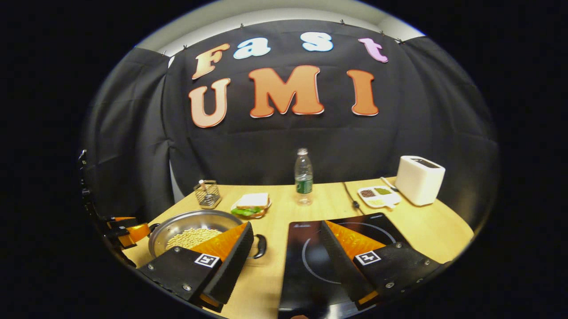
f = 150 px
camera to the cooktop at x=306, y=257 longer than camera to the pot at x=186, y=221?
No.
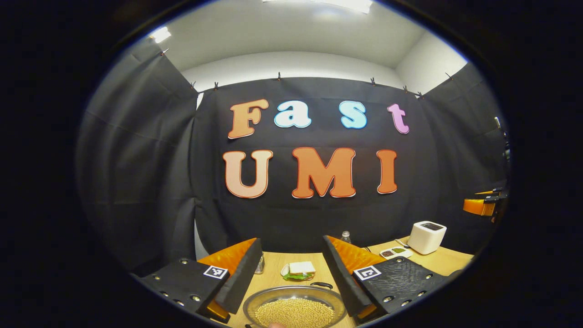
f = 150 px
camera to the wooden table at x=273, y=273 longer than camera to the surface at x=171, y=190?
No.
